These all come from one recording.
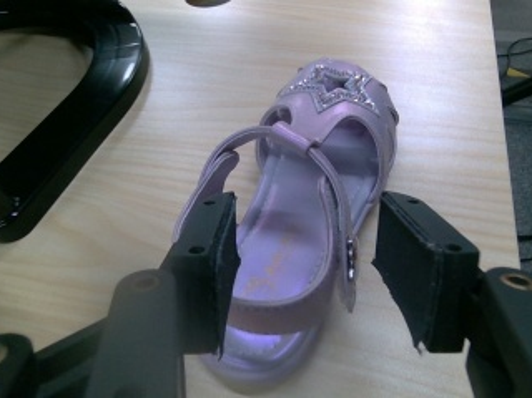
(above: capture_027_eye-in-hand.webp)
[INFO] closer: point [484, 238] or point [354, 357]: Point [354, 357]
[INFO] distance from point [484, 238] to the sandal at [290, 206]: 9.7 cm
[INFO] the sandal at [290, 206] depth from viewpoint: 17.1 cm
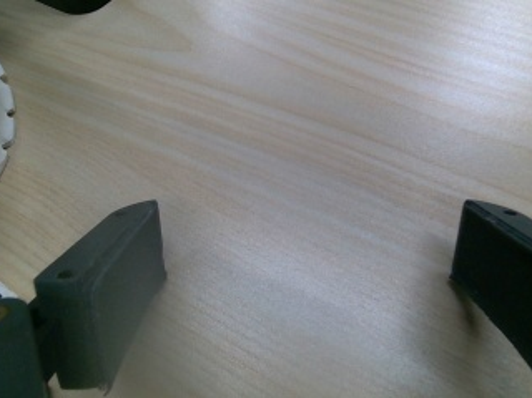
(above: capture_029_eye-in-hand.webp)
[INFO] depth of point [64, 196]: 11.7 cm
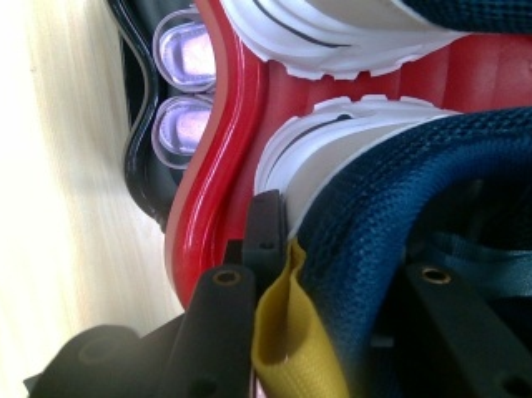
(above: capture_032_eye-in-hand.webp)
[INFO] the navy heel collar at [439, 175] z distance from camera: 7.3 cm
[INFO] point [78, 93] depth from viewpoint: 39.4 cm
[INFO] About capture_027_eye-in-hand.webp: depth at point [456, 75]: 25.0 cm
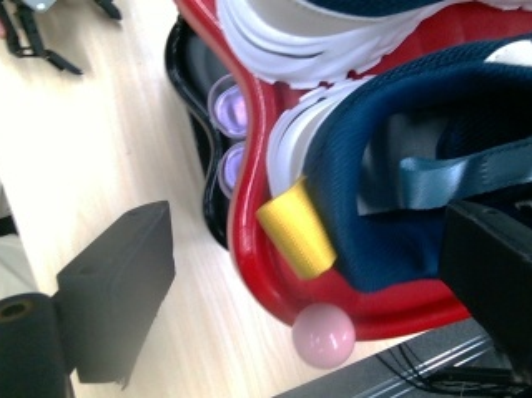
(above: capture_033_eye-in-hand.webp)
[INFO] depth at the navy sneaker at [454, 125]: 13.2 cm
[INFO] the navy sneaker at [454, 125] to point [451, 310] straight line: 10.9 cm
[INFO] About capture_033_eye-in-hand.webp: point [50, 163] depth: 45.5 cm
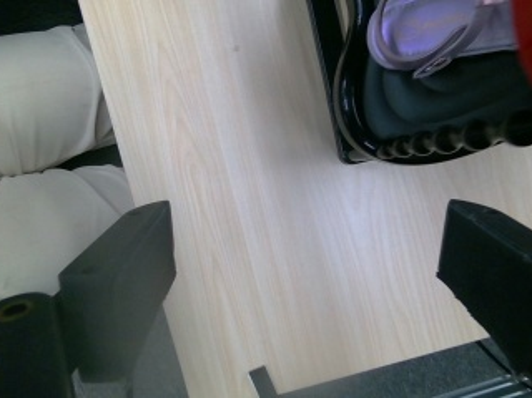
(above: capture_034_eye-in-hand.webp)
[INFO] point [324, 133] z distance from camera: 40.1 cm
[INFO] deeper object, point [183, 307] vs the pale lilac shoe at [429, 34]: Point [183, 307]
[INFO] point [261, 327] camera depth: 41.7 cm
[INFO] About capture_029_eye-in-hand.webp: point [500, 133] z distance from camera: 12.2 cm
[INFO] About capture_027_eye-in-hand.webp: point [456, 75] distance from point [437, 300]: 23.0 cm
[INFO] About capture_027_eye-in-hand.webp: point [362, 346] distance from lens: 15.0 cm
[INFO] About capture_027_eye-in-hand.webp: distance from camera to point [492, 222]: 17.8 cm
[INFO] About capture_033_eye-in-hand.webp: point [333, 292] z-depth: 20.0 cm
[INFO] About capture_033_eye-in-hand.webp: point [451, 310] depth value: 19.0 cm
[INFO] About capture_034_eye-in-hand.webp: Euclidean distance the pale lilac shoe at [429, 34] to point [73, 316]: 28.5 cm
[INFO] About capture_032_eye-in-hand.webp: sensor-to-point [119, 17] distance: 30.6 cm
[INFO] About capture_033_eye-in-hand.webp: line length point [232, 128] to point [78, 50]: 24.1 cm
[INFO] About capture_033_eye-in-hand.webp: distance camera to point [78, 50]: 45.5 cm
